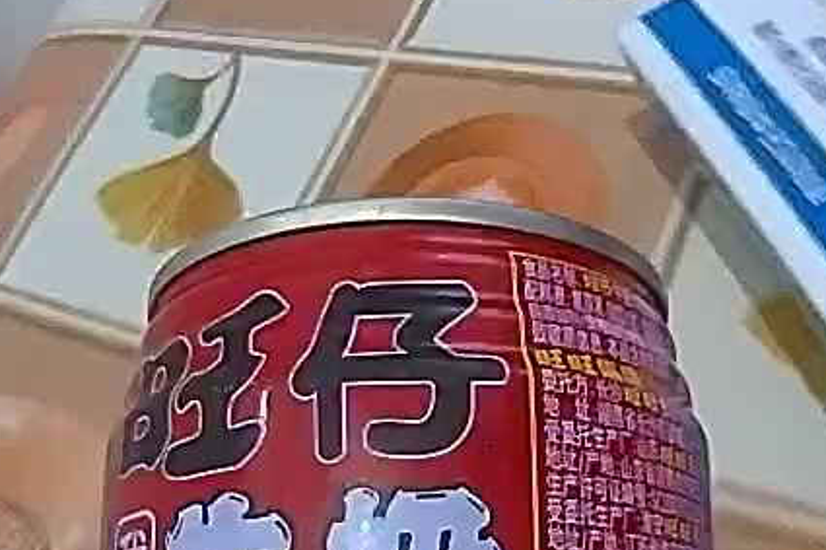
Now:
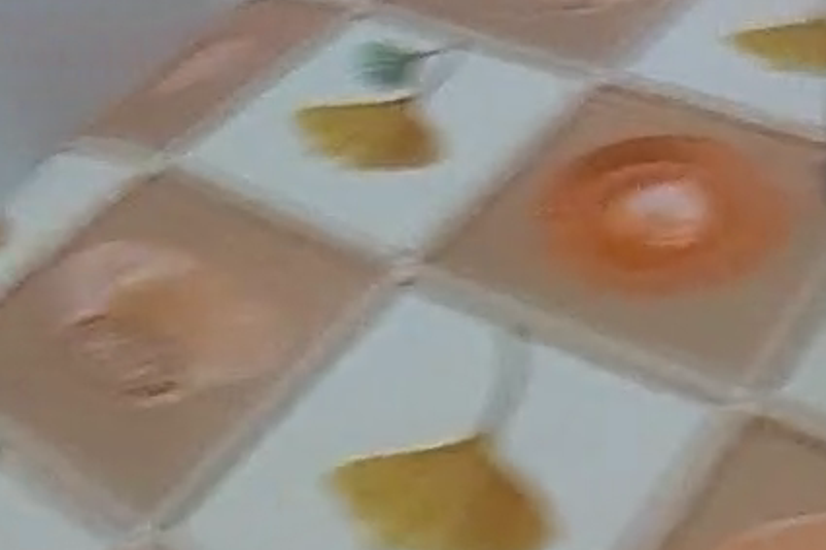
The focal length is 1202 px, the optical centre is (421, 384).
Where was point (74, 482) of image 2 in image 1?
out of view
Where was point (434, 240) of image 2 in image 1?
hidden
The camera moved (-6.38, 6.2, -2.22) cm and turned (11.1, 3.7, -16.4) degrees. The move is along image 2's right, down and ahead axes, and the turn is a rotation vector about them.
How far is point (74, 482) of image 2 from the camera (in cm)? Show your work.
Same point in image 1: out of view, so can't triangulate
Estimated depth: about 26.4 cm
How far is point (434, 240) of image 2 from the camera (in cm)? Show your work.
Same point in image 1: hidden, so can't triangulate
Estimated depth: about 30.0 cm
